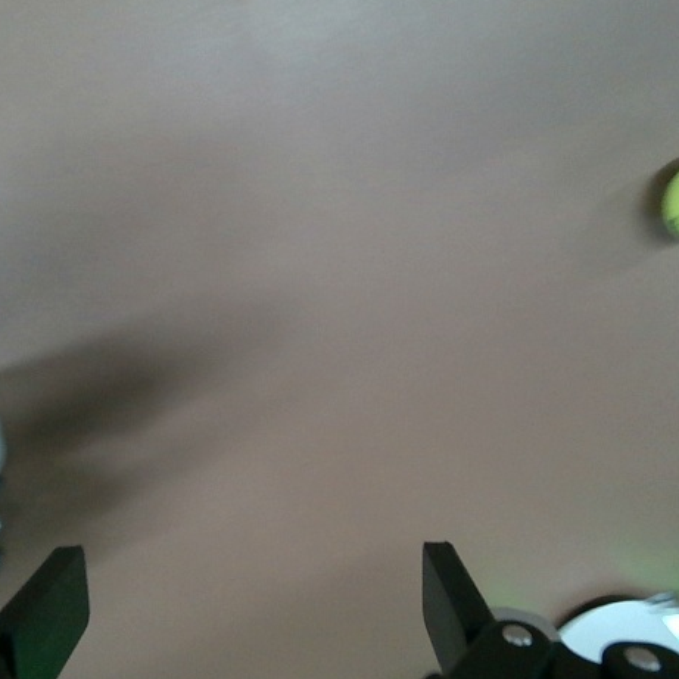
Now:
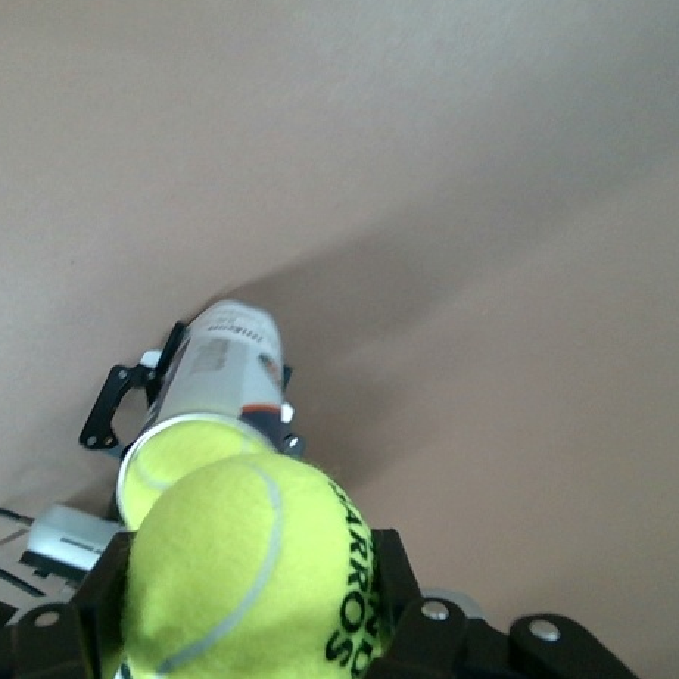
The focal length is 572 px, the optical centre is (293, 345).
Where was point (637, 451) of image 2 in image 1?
[347, 541]
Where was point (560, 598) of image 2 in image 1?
[277, 658]
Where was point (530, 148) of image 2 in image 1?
[250, 272]
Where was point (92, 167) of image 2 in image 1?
out of view
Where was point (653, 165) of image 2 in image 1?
[368, 301]
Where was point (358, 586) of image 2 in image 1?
moved
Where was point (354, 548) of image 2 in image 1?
moved
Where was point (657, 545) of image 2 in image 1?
[364, 616]
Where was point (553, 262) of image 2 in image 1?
[271, 378]
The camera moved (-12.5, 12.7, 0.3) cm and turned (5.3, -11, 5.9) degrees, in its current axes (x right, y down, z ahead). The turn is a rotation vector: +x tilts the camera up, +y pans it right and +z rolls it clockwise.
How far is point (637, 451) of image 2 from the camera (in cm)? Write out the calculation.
Match in image 1: (347, 541)
Lens distortion: small
Corrected for the turn = (347, 541) rotated by (-5.3, 11, -5.9) degrees = (490, 599)
Shift in y = 599 - 451 = 148 px
Pixels from centre = 599 - 345 = 254 px
Depth = (focal length * move down - pixels from centre * move ahead) / shift = (572 * 12.7 - 254 * 0.3) / 148 = (7264.4 - 76.2) / 148 = 7188.2 / 148 = 48.6 cm
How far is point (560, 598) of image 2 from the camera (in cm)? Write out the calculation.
Match in image 1: (277, 658)
Lens distortion: small
Corrected for the turn = (277, 658) rotated by (-5.3, 11, -5.9) degrees = (428, 732)
Shift in y = 732 - 598 = 134 px
Pixels from centre = 732 - 345 = 387 px
Depth = (focal length * move down - pixels from centre * move ahead) / shift = (572 * 12.7 - 387 * 0.3) / 134 = (7264.4 - 116.1) / 134 = 7148.3 / 134 = 53.3 cm
